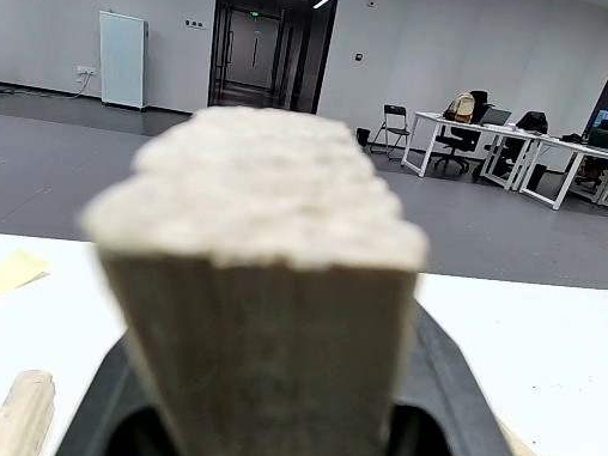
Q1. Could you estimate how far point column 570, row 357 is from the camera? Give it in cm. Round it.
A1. Point column 570, row 357 sits about 36 cm away.

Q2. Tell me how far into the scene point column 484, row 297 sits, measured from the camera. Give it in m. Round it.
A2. I'd say 0.42 m.

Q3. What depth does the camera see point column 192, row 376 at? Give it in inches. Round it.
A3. About 2 in from the camera.

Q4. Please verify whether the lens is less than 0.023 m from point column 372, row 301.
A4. nope

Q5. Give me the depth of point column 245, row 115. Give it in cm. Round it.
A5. 7 cm from the camera.

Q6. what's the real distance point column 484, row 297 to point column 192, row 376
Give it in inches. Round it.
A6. Best guess: 17 in.

